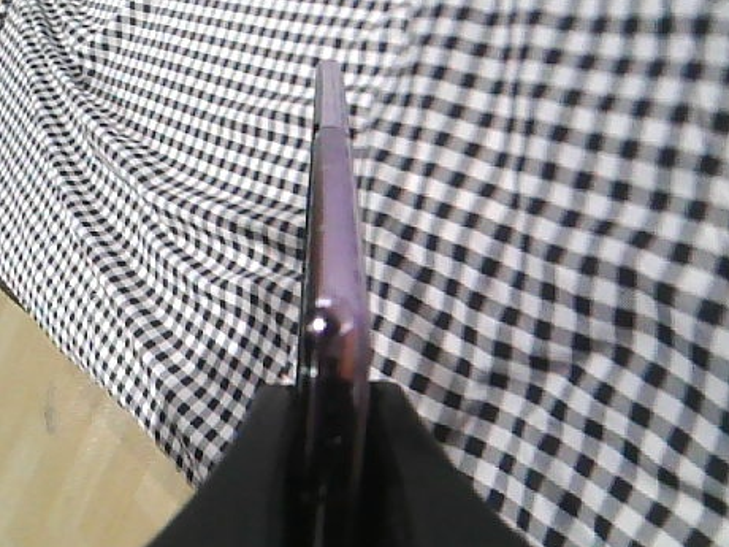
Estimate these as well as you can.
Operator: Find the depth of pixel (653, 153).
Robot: 0.382 metres
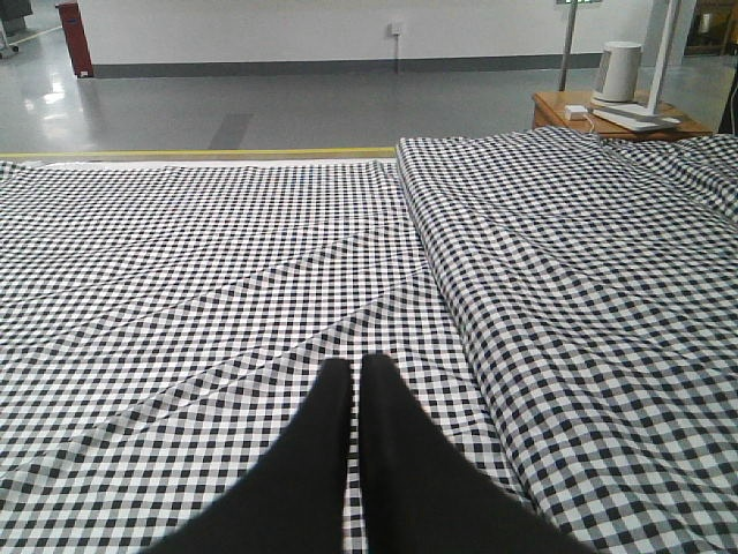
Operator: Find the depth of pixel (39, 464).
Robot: 0.641 metres
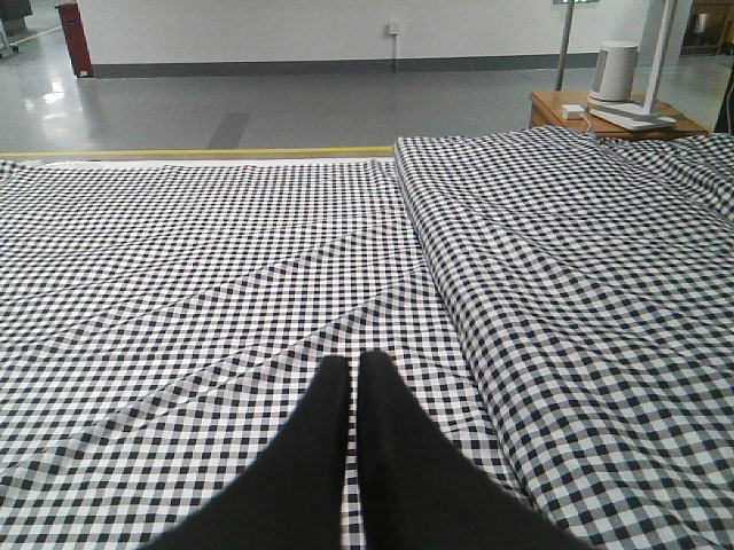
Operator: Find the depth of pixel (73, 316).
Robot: 0.899 metres
